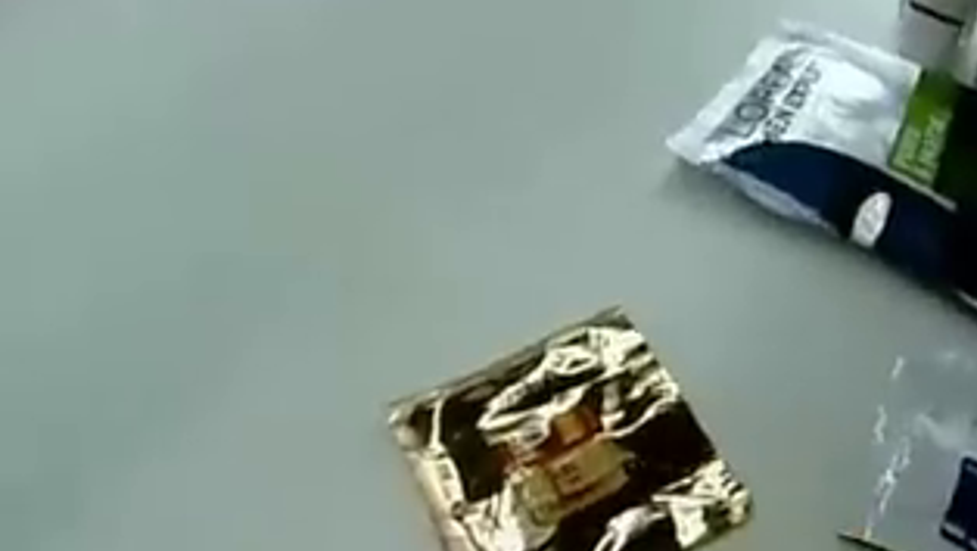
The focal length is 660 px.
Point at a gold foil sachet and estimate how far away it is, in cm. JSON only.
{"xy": [564, 462], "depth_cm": 14.3}
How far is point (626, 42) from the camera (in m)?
0.25
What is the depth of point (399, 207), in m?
0.20
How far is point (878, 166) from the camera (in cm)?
18.5
